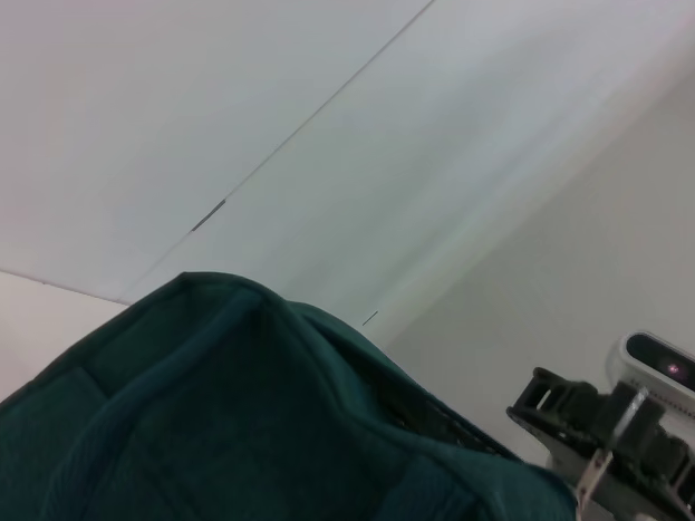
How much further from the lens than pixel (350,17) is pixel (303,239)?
around 10.7in
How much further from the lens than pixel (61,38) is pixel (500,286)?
around 50.7in
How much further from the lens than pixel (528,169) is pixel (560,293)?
around 12.9in
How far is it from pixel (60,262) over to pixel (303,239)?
around 13.6in
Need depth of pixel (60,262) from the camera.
around 21.9in
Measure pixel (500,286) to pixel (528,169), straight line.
around 16.7in
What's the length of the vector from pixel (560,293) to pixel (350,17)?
around 48.9in
